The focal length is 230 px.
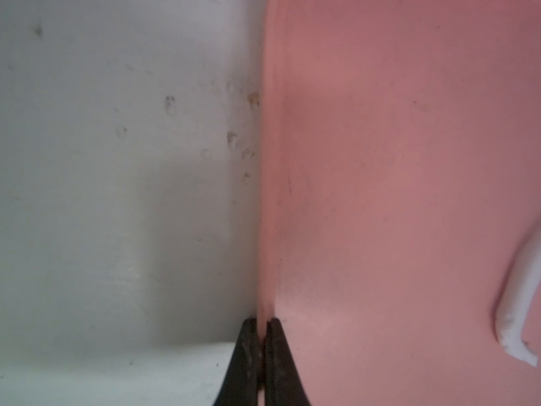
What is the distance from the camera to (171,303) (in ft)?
0.289

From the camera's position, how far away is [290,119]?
7.8 cm

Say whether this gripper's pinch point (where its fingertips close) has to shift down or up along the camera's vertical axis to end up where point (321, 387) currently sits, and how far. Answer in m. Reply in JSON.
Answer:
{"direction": "down", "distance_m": 0.033}

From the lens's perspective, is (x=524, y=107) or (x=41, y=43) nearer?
(x=41, y=43)

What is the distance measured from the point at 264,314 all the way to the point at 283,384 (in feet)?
0.101

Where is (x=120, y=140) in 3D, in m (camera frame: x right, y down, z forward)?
(-0.047, -0.018, 0.070)

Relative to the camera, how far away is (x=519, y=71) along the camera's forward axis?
0.094m

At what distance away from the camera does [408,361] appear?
12.1 centimetres

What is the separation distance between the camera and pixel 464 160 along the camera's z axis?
100 mm

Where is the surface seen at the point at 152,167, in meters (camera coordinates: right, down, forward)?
(-0.039, -0.011, 0.074)

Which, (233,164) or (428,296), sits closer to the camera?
(233,164)

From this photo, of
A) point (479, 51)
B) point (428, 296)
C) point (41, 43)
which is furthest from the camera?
point (428, 296)

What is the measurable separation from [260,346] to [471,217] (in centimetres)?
10.9

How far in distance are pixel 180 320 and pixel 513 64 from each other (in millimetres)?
165

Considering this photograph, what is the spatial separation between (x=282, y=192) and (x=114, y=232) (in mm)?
59

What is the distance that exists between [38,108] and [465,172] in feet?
0.521

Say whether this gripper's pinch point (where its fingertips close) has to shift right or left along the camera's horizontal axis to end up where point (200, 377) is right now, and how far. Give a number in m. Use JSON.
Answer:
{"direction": "left", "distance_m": 0.028}

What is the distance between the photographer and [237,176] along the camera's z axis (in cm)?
8.0

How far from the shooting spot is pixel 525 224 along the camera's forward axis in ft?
0.384

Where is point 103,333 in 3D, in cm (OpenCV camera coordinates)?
(-6.2, 4.5, 8.3)

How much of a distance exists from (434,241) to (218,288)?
9.8cm

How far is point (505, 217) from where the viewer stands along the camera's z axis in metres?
0.113

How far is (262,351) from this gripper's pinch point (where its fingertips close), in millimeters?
11

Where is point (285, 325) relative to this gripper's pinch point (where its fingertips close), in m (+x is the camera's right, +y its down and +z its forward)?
(0.008, 0.000, 0.003)

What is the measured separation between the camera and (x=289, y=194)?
86 millimetres

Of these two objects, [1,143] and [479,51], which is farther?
[479,51]

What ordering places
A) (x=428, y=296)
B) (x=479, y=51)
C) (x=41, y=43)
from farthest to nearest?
(x=428, y=296), (x=479, y=51), (x=41, y=43)
